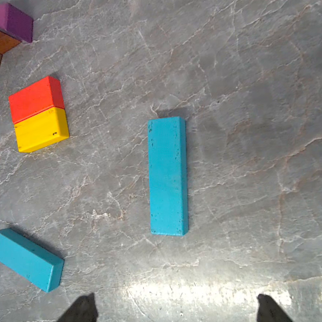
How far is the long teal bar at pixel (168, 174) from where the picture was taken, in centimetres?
Roughly 20.3 cm from the viewpoint.
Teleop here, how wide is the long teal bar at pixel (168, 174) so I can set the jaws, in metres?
I'd put it at 0.032 m.
